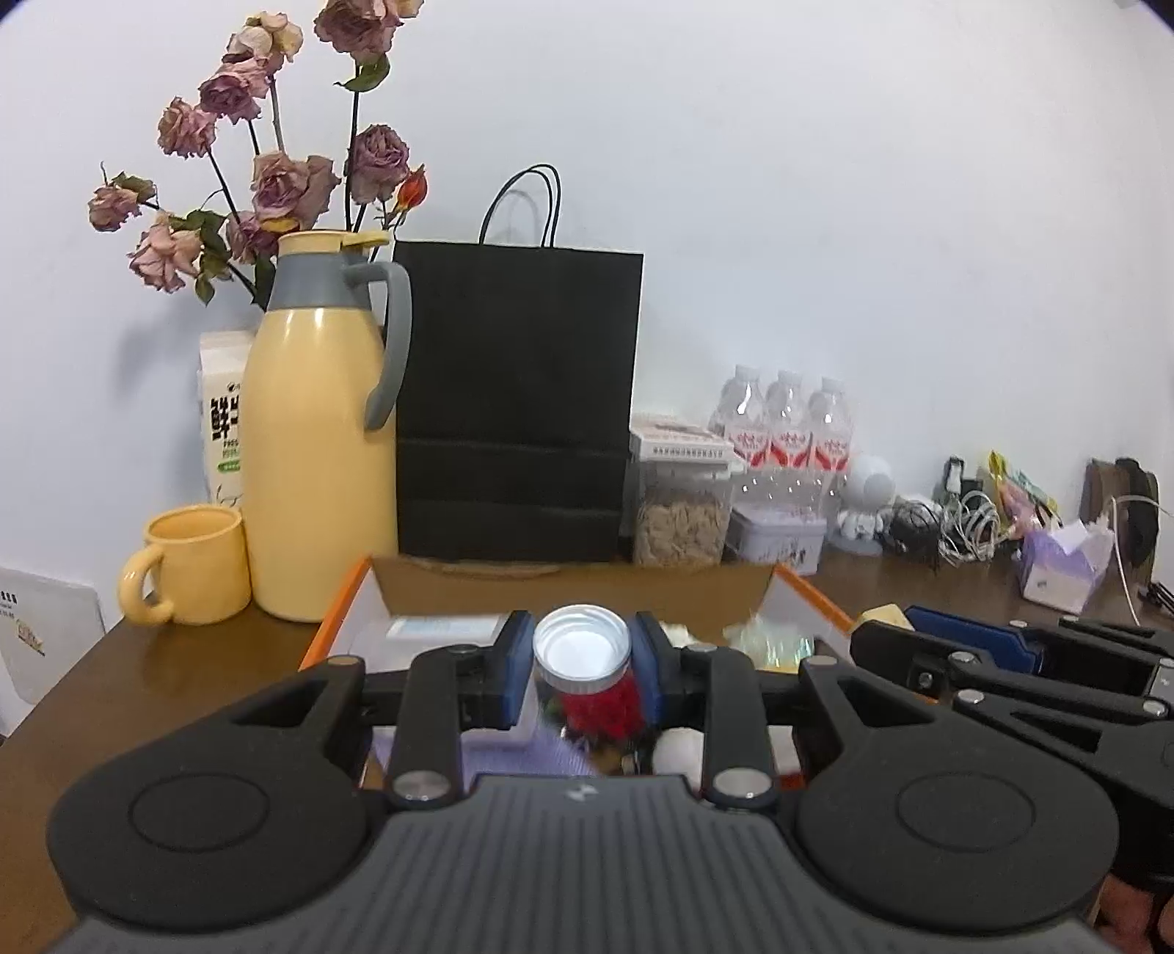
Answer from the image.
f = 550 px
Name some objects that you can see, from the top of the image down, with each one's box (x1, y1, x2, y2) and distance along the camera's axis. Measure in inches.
1. dried pink rose: [199, 58, 269, 125], 11.3 in
2. dried pink rose: [158, 97, 216, 158], 13.1 in
3. dried pink rose: [349, 124, 409, 204], 15.3 in
4. dried pink rose: [252, 151, 340, 233], 14.3 in
5. black paper bag: [394, 166, 643, 561], 21.3 in
6. dried pink rose: [128, 213, 202, 294], 13.2 in
7. dried pink rose: [227, 213, 278, 264], 14.8 in
8. yellow thermos jug: [239, 230, 412, 622], 14.6 in
9. white carton: [200, 331, 253, 506], 17.0 in
10. plastic water bottle: [709, 365, 770, 467], 26.0 in
11. plastic water bottle: [766, 371, 812, 468], 25.7 in
12. plastic water bottle: [808, 377, 853, 473], 26.3 in
13. clear plastic food container: [634, 462, 734, 567], 22.5 in
14. white plastic box: [726, 503, 827, 575], 22.9 in
15. yellow mug: [118, 504, 251, 625], 14.1 in

